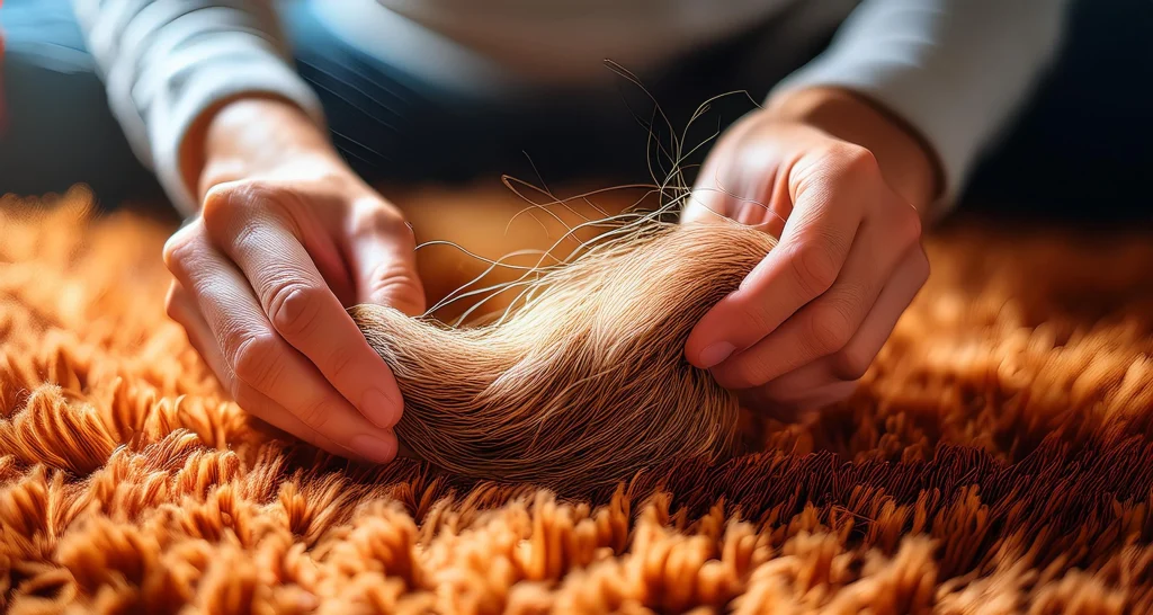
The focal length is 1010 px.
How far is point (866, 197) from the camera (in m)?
0.399
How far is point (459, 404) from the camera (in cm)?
35.0
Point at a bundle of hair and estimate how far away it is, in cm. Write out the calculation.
Position in the image: (577, 364)
Opposite edges: (396, 429), (770, 246)
Apparent span = √((770 − 396)² + (429 − 246)²) = 416 px
Actual span ≈ 14.5 cm
Distance from the camera = focal length × actual span / apparent span = 1010 × 14.5 / 416 = 35.2 cm
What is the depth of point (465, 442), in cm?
34.9
